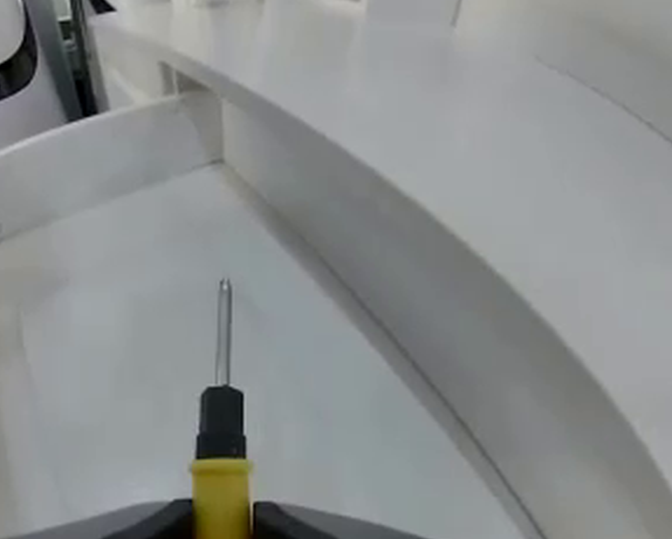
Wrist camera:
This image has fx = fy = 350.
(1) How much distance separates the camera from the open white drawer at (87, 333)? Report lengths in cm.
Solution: Roughly 19.0 centimeters.
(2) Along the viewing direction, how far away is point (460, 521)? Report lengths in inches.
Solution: The depth is 6.4 inches.
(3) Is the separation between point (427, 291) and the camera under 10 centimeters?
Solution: No.
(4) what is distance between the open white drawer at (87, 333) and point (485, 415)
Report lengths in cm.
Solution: About 25.0 centimeters, straight-line.
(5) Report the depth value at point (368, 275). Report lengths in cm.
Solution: Its depth is about 24.2 centimeters.
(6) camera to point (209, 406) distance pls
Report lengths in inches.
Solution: Roughly 4.1 inches from the viewpoint.
